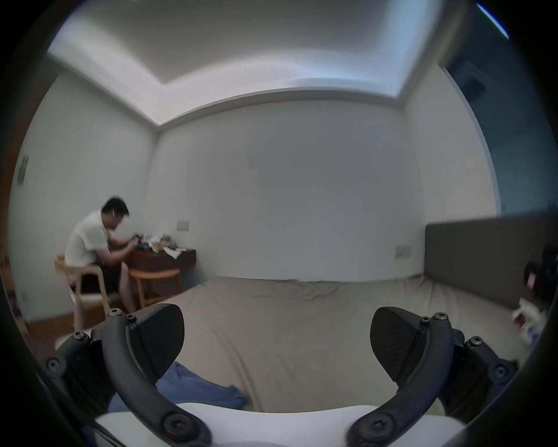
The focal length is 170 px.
Q1. Work out which of the spot near (165, 263) and pixel (176, 139) is closer to the camera.
A1. spot near (165, 263)

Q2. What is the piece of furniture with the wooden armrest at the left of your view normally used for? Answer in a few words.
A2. Sitting on

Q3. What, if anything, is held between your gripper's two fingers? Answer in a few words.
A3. Nothing, they're open and empty

Q4. Along the viewing direction, how far away is pixel (200, 279) (m)?
A4. 1.54

Q5. At what distance from the camera does pixel (378, 173) appear (m)?
A5. 1.30

Q6. What's the z-distance of pixel (305, 86) from the camera (m)?
A6. 1.32

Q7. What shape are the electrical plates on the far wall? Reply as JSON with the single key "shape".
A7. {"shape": "rectangular"}

